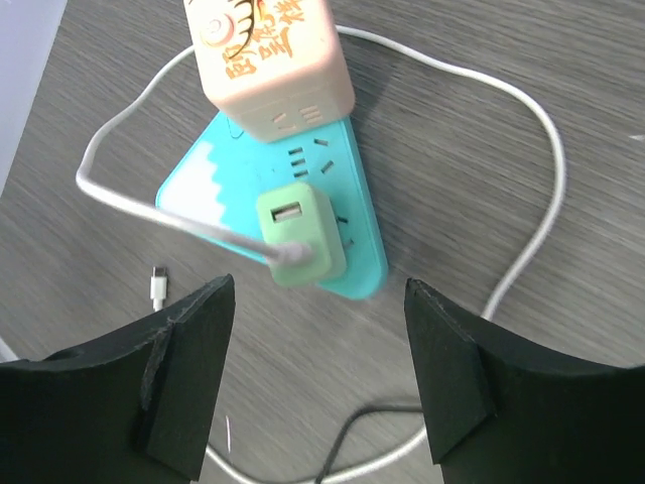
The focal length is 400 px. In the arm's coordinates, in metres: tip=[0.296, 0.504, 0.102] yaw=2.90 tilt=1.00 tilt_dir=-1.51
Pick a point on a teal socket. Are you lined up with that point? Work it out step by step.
Teal socket: at (358, 237)
Spot straight below the gripper: (359, 284)
Offset right in the picture ≈ -0.002 m
Offset up in the picture ≈ 0.023 m
Picture right, in the arm's axes = (cos(yaw), sin(yaw)) = (cos(2.90), sin(2.90)) = (-0.971, 0.239)
Picture up, in the arm's axes = (-sin(yaw), cos(yaw)) = (-0.239, -0.971)
Move = offset right × picture right + offset up × picture up = -0.002 × (-0.971, 0.239) + 0.023 × (-0.239, -0.971) = (-0.004, -0.023) m
Target = tip + move = (0.296, 0.504) + (-0.004, -0.023) = (0.292, 0.481) m
Length of the move = √((-0.004)² + (-0.023)²) = 0.023 m
Lined up (within 0.02 m)? 0.023 ≥ 0.02, so no
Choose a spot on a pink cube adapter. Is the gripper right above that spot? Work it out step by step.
Pink cube adapter: at (267, 56)
Spot straight below the gripper: (359, 284)
Offset right in the picture ≈ -0.015 m
Offset up in the picture ≈ 0.088 m
Picture right, in the arm's axes = (cos(yaw), sin(yaw)) = (cos(2.90), sin(2.90)) = (-0.971, 0.239)
Picture up, in the arm's axes = (-sin(yaw), cos(yaw)) = (-0.239, -0.971)
Move = offset right × picture right + offset up × picture up = -0.015 × (-0.971, 0.239) + 0.088 × (-0.239, -0.971) = (-0.006, -0.089) m
Target = tip + move = (0.296, 0.504) + (-0.006, -0.089) = (0.290, 0.415) m
Length of the move = √((-0.006)² + (-0.089)²) = 0.089 m
Lined up (within 0.02 m)? 0.089 ≥ 0.02, so no
